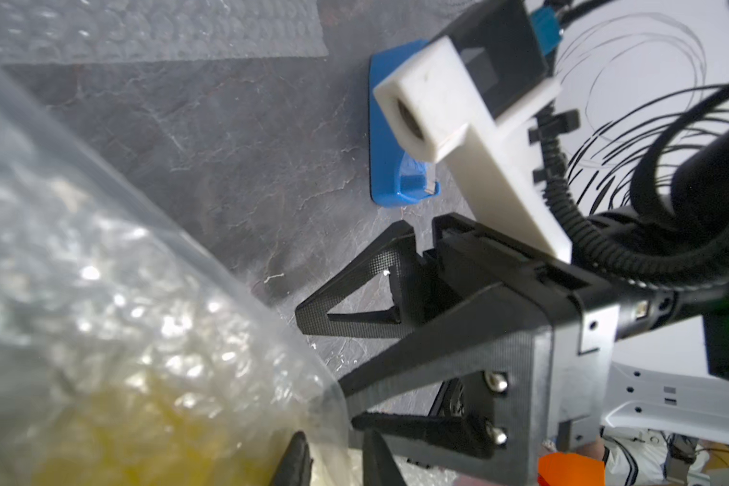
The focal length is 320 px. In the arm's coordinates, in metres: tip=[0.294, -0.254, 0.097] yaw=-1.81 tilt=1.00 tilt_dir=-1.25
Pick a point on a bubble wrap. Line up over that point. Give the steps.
Bubble wrap: at (64, 15)
Spot straight below the gripper: (183, 373)
Offset right in the image ≈ -0.043 m
Offset up in the image ≈ 0.130 m
Image right, in the arm's axes = (cos(yaw), sin(yaw)) = (cos(-1.81), sin(-1.81)) = (-0.237, -0.972)
Image up, in the arm's axes = (-sin(yaw), cos(yaw)) = (0.972, -0.237)
Move = offset right × image right + offset up × image up = -0.043 × (-0.237, -0.972) + 0.130 × (0.972, -0.237) = (0.137, 0.011) m
Goal = tip + move = (0.294, -0.254) + (0.137, 0.011) = (0.431, -0.243) m
Length of the move = √(0.137² + 0.011²) = 0.137 m
Already lined up (within 0.02 m)? 0.137 ≥ 0.02, so no
